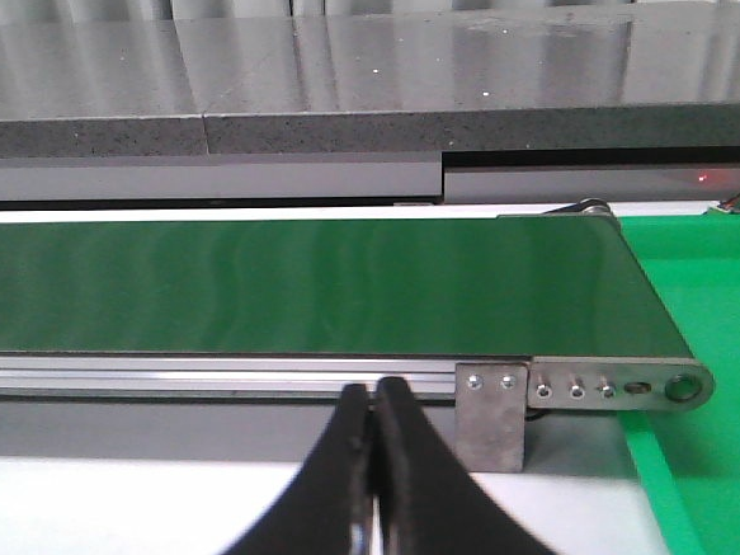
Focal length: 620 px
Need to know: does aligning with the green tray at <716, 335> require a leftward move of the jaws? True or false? false
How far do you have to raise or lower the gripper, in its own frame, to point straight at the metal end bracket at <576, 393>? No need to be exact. 9 centimeters down
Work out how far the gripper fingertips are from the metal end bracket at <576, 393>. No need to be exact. 20 centimeters
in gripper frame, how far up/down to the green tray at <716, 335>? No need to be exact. 12 centimeters down
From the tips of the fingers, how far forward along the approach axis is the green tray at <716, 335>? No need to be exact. 27 centimeters
